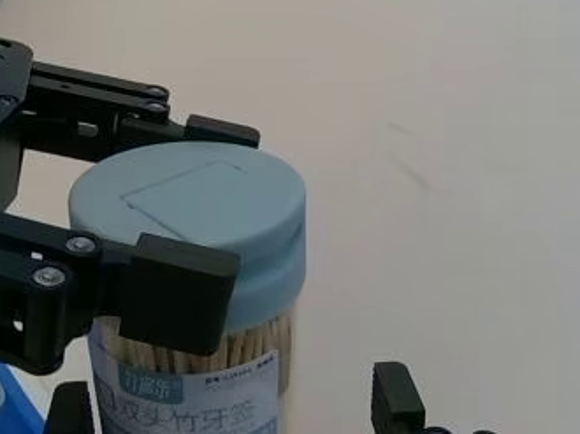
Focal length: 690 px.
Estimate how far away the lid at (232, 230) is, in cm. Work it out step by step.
Actual size ≈ 4.9 cm
Edges: (120, 154), (303, 278)
Size in pixels = √((303 − 120)² + (278 − 154)²) = 221 px
Distance = focal length × actual size ÷ size in pixels = 690 × 4.9 ÷ 221 = 15.3 cm
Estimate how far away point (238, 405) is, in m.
0.141
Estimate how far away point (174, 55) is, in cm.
64.4
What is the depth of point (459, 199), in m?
0.461
